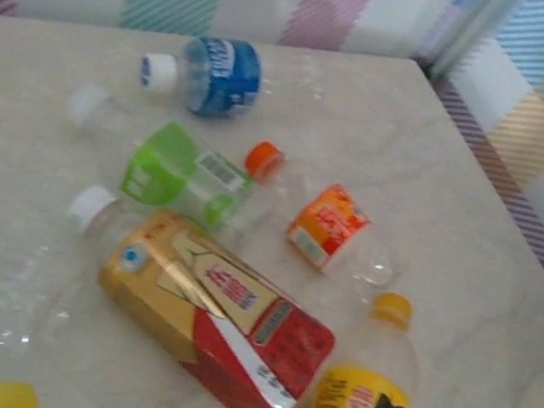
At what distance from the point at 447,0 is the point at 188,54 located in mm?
363

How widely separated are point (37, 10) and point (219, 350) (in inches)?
13.56

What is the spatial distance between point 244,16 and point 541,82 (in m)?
0.359

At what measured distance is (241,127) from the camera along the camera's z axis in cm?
52.1

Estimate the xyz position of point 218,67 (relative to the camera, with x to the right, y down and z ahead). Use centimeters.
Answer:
(-4.2, -10.9, 46.3)

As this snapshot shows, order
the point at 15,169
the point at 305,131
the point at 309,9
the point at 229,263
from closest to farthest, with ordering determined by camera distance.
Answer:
the point at 229,263, the point at 15,169, the point at 305,131, the point at 309,9

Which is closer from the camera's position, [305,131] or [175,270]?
[175,270]

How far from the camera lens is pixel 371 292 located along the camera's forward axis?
0.463 metres

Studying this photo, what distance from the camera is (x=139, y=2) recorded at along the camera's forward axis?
527 millimetres

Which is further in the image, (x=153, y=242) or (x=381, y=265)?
(x=381, y=265)

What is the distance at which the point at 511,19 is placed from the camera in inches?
26.81

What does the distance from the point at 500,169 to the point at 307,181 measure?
1.236 ft

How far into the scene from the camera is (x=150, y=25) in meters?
0.554

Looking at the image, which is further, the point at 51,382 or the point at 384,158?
the point at 384,158

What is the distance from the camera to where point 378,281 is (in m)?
0.421

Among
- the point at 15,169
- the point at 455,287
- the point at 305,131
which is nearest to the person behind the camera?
the point at 15,169

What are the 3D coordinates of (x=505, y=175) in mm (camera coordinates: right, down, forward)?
(299, -36, 709)

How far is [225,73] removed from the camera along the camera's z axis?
466 mm

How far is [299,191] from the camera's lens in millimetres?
441

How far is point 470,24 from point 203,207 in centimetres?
49.2

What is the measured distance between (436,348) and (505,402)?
0.074 m

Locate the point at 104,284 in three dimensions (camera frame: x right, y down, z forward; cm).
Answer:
(-9.9, 4.8, 35.3)

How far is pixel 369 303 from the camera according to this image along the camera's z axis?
0.462 m
